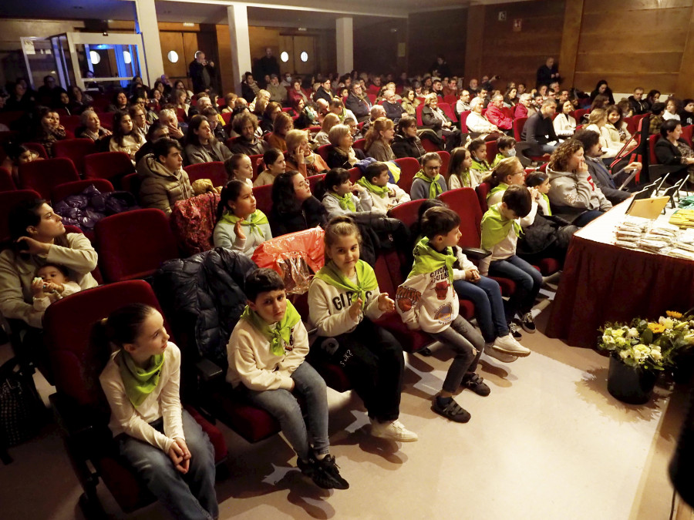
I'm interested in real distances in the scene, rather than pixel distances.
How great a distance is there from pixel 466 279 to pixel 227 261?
1.34 meters

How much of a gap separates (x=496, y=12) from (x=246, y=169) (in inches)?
488

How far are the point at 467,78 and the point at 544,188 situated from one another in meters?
11.9

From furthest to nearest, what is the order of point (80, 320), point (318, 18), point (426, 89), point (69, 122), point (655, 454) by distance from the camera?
point (318, 18), point (426, 89), point (69, 122), point (655, 454), point (80, 320)

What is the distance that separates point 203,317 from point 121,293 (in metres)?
0.35

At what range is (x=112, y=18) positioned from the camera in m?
12.5

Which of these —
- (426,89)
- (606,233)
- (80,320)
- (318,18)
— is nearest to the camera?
(80,320)

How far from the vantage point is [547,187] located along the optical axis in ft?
11.9

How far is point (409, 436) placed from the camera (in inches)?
88.2

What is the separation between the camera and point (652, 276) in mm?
2721

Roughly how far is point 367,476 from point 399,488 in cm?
15

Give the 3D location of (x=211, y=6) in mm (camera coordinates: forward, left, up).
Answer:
(10648, 2978, 5582)

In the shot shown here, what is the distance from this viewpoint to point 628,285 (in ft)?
9.25

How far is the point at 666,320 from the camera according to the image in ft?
8.19

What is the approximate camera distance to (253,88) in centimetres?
957

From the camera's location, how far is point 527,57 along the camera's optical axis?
503 inches

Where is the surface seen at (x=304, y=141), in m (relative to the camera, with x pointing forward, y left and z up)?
(3.73, 0.32, 0.91)

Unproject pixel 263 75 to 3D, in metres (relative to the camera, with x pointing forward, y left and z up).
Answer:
(12.85, 2.22, 4.91)

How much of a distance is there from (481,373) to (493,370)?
9 cm

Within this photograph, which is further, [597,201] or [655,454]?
[597,201]

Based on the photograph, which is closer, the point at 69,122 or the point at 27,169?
the point at 27,169

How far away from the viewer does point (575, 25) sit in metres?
11.5

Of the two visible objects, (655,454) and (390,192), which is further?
(390,192)
